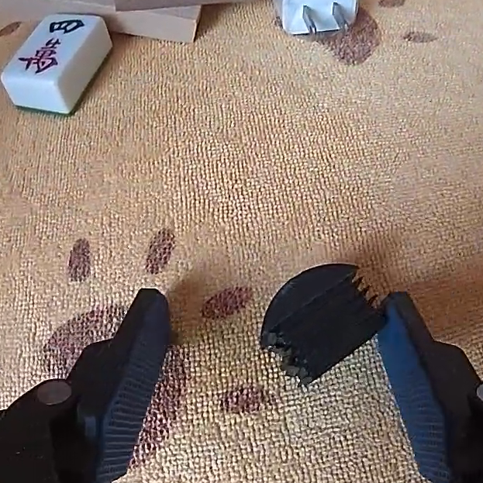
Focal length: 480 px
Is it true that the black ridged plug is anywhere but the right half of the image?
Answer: no
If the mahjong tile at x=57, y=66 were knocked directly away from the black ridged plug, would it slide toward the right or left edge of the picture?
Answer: left
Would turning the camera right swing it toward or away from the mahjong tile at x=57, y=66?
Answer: away from
